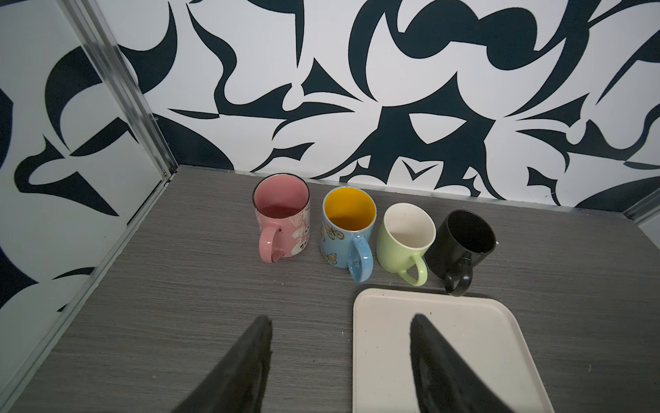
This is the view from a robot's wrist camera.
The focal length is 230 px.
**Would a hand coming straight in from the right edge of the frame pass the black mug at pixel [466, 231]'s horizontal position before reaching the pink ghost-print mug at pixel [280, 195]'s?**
yes

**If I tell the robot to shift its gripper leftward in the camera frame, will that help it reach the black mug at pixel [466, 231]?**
no

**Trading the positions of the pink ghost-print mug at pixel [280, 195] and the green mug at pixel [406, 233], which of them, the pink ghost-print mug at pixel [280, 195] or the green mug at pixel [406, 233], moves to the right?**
the pink ghost-print mug

